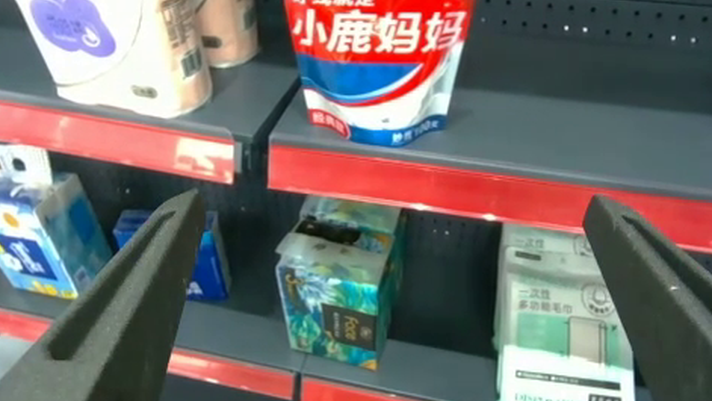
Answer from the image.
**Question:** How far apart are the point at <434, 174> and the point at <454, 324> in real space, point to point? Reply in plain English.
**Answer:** A string stretched from the point at <434, 174> to the point at <454, 324> would measure 406 mm.

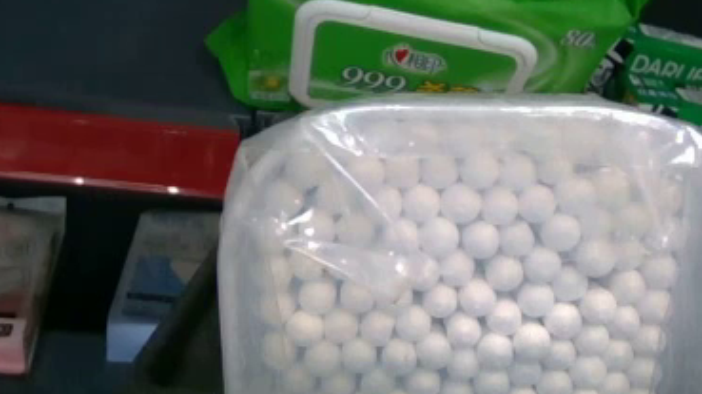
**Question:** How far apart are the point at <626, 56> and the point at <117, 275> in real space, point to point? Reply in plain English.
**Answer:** A string stretched from the point at <626, 56> to the point at <117, 275> would measure 576 mm.

